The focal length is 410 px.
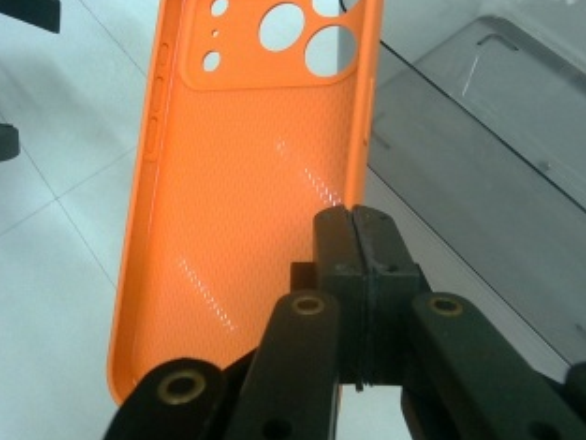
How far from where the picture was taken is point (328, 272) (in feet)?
0.24

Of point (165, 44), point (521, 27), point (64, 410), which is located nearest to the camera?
point (165, 44)

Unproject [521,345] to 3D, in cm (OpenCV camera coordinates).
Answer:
(12.1, 6.6, 20.8)

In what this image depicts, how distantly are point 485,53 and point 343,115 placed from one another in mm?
233

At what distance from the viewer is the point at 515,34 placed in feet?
0.94

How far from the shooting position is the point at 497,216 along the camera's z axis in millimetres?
234

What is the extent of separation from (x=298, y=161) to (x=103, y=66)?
25.0cm

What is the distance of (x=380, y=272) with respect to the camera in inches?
2.85

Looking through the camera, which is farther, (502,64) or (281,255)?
(502,64)

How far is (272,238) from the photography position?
11.1 centimetres

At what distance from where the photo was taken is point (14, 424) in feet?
0.69

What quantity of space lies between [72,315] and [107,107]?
14.0cm

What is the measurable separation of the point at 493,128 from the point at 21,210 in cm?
30.1

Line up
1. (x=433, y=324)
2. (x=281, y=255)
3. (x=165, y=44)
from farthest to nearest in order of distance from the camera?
1. (x=165, y=44)
2. (x=281, y=255)
3. (x=433, y=324)

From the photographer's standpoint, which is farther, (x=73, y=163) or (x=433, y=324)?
(x=73, y=163)

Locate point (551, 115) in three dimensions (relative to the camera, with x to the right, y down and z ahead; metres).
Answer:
(0.171, -0.069, 0.259)

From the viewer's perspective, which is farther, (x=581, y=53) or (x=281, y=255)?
(x=581, y=53)

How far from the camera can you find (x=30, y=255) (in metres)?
0.24

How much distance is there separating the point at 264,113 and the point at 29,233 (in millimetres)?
204

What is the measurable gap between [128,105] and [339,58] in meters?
0.15

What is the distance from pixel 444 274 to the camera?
0.23m

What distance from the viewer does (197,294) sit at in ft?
0.40

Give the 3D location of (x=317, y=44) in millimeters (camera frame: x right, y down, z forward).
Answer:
(18, -128, 295)
